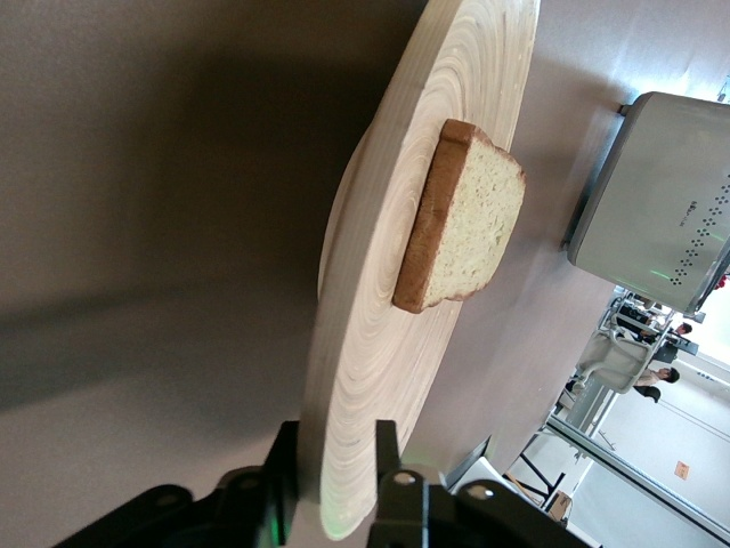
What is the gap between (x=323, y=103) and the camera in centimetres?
21.4

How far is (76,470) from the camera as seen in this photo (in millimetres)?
205

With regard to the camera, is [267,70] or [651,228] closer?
[267,70]

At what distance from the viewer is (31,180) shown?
0.14 metres

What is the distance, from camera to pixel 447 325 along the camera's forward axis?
1.076 feet

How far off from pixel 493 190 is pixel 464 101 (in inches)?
1.75

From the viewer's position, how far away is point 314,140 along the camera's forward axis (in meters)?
0.22

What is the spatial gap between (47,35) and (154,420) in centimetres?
17.3

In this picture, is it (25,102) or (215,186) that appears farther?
(215,186)

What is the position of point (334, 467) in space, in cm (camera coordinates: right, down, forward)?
(-1.2, 6.7, 15.8)

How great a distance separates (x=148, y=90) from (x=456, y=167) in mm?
115

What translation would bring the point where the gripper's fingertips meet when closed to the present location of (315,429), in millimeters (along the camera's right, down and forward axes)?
(-6, -17, -31)

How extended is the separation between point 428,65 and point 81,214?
130 millimetres

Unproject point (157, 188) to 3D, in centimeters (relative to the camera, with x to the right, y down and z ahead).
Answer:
(-8.3, -3.5, 17.2)

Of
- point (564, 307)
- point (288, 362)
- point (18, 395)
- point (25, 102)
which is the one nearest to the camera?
point (25, 102)

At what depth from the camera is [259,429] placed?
0.29 meters

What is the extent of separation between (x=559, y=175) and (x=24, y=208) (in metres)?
0.50

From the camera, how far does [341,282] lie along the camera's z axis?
0.12 meters

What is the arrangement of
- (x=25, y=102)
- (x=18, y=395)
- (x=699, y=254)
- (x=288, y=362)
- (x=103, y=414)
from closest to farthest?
1. (x=25, y=102)
2. (x=18, y=395)
3. (x=103, y=414)
4. (x=288, y=362)
5. (x=699, y=254)

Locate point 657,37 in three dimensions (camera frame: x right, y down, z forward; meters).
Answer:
(0.361, -0.302, 0.547)

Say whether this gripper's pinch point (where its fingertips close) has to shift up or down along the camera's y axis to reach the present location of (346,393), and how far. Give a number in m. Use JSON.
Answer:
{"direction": "up", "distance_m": 0.021}

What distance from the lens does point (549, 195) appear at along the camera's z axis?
0.51m

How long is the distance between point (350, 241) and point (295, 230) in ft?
0.40

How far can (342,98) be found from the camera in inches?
8.71

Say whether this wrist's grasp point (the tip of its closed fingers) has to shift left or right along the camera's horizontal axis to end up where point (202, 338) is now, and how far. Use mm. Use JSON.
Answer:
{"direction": "left", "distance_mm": 74}

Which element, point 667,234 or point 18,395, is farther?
point 667,234

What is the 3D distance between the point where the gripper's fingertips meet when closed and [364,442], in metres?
0.04
